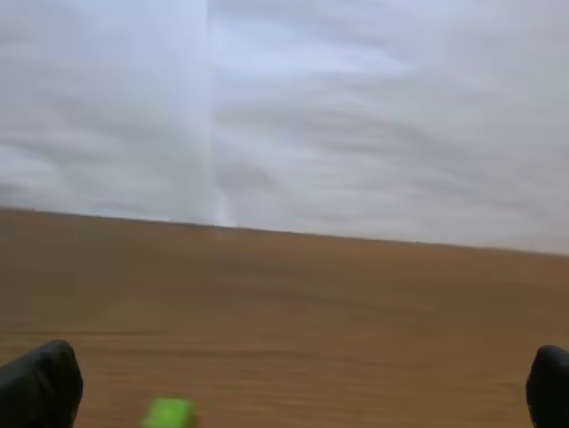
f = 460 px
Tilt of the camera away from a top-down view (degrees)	67
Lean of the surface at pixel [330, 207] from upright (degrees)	0
